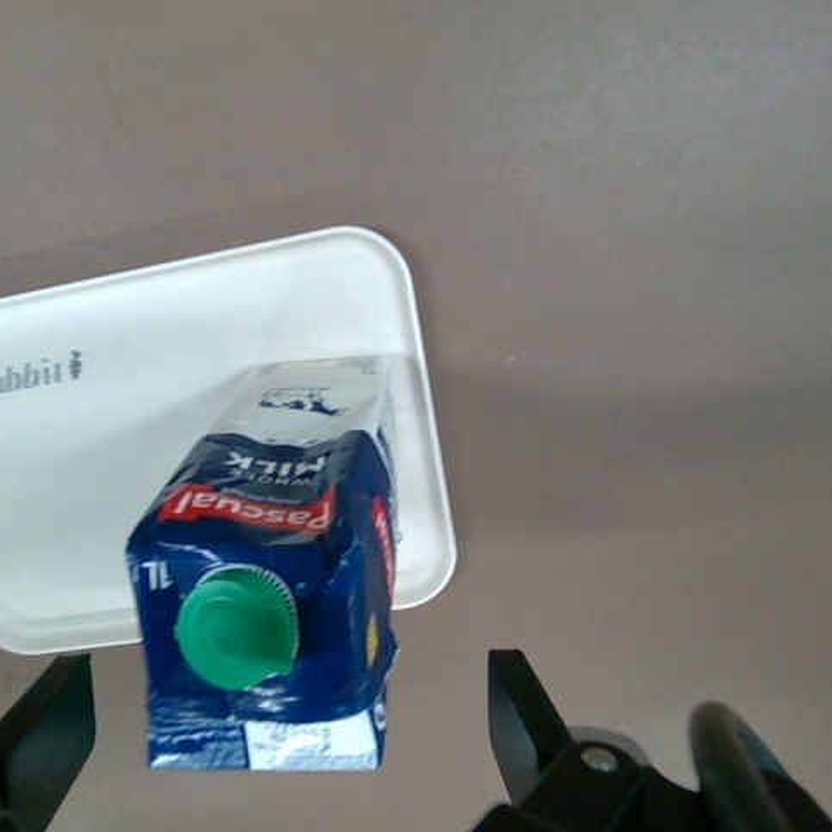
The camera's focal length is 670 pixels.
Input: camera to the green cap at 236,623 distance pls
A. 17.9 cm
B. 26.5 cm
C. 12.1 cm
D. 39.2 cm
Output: A.
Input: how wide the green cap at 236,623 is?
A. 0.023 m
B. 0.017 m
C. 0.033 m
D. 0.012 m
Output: C.
